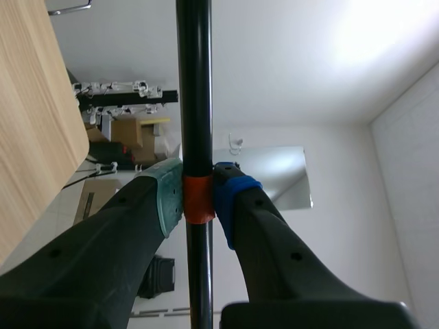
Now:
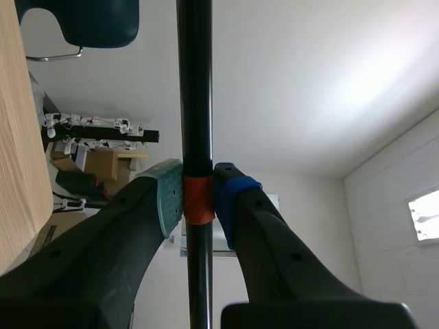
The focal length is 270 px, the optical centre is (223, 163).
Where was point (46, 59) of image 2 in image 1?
[58, 13]
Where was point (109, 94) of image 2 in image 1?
[124, 58]
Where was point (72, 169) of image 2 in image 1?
[100, 139]
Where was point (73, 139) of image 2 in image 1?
[96, 108]
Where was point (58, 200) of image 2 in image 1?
[92, 166]
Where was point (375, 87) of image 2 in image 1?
[403, 10]
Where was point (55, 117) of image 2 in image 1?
[76, 87]
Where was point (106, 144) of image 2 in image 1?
[128, 110]
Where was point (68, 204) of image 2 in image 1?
[101, 168]
